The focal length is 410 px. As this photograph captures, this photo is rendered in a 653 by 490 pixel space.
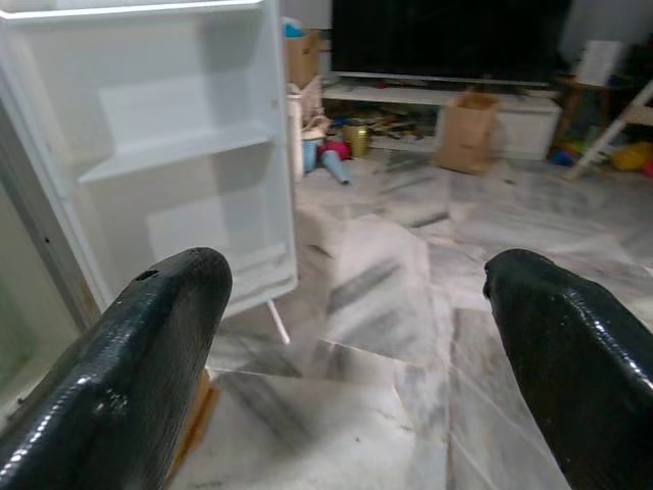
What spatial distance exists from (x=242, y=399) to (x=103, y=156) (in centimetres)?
65.8

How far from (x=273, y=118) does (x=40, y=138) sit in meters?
0.345

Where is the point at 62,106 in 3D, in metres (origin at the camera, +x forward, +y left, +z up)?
(0.588, 0.377, 0.189)

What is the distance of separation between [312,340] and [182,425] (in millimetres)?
1129

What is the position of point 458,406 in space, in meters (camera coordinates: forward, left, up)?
(1.005, -0.320, -0.406)

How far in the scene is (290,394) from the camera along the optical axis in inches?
40.54

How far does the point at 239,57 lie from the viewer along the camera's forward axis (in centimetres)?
68.4

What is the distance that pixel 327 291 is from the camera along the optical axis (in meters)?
1.348

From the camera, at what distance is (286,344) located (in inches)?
45.76

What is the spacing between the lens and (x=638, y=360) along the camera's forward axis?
6.1 cm

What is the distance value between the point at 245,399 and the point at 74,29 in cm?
83.3

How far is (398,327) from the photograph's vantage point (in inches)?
47.94

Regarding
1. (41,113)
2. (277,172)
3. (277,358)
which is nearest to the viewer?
(41,113)

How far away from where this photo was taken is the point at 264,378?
107.0 centimetres

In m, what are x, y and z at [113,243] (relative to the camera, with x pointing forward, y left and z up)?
(0.725, 0.374, -0.007)

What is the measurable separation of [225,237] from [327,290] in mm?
554

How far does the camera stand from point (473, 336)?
1.189m

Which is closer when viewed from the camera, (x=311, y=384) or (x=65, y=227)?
(x=65, y=227)

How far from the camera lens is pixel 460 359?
112.0 centimetres

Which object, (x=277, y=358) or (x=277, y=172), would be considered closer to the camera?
(x=277, y=172)

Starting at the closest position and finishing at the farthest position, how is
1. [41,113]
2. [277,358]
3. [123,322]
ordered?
1. [123,322]
2. [41,113]
3. [277,358]

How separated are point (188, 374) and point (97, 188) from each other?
0.668m

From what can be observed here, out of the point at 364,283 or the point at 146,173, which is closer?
the point at 146,173
